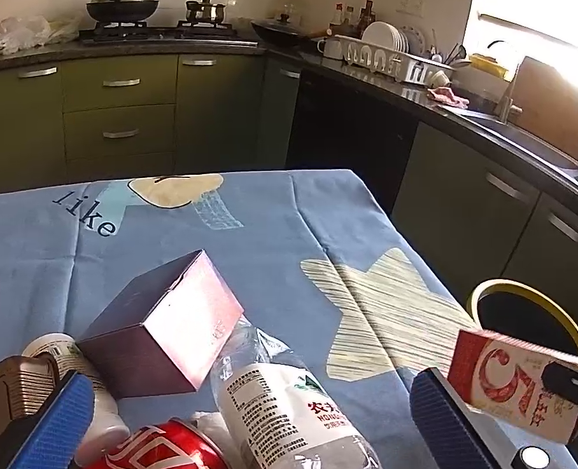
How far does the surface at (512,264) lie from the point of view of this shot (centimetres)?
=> 82.8 centimetres
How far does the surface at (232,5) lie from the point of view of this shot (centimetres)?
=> 186.5 centimetres
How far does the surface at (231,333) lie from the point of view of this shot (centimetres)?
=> 24.6 centimetres
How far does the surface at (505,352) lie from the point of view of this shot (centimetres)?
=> 21.5 centimetres
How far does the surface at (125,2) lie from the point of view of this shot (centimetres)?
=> 130.1 centimetres
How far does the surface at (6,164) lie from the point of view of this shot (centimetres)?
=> 123.7 centimetres
